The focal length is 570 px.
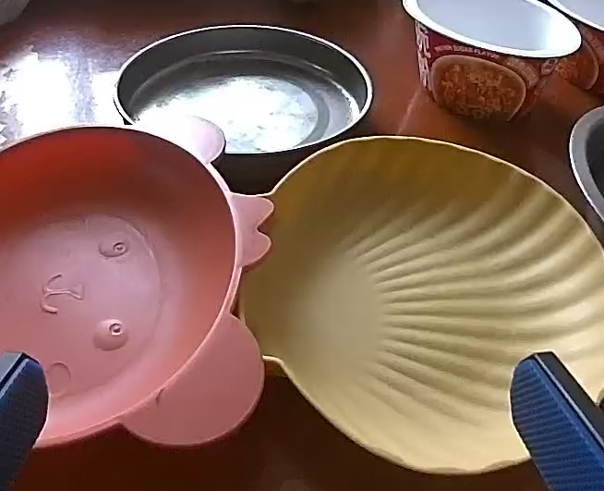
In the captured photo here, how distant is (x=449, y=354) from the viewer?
196mm

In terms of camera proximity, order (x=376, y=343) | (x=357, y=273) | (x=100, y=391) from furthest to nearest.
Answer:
(x=357, y=273) > (x=376, y=343) > (x=100, y=391)

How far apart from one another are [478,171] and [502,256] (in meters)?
0.041

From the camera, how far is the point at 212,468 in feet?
0.553

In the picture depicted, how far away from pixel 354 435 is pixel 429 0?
27.7cm

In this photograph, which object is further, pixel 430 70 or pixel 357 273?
pixel 430 70

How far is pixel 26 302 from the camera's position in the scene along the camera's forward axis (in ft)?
0.660

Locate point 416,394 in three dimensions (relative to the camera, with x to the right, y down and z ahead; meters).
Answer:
(0.039, 0.051, 0.185)

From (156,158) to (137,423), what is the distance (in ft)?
0.413

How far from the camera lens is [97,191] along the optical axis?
23.8 cm

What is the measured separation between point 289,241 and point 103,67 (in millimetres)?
206

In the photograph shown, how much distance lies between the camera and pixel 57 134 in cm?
23.9

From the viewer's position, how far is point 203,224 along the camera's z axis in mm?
214

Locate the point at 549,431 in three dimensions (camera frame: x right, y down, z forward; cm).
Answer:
(4.6, 3.6, 9.6)

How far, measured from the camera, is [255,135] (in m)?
0.290

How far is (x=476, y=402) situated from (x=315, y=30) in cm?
29.5

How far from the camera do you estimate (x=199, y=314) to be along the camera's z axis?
7.49 inches

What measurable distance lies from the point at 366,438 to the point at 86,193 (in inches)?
6.29

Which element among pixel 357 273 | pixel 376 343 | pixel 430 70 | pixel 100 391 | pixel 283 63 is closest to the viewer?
pixel 100 391

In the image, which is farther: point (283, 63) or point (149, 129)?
point (283, 63)

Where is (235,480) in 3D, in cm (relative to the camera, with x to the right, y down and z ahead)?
(-2.0, 7.4, 16.6)

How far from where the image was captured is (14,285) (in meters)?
0.207

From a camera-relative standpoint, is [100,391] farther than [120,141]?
No
